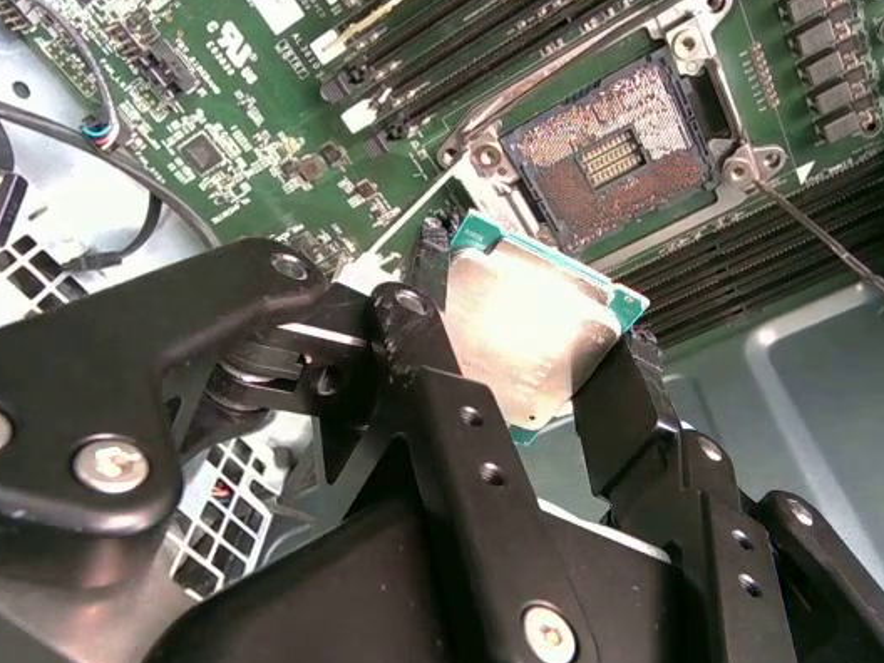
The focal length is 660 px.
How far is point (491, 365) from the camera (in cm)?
14.8
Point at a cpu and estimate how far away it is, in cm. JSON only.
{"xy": [534, 320], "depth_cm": 14.5}
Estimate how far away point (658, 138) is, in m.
0.22
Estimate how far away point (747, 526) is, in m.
0.10
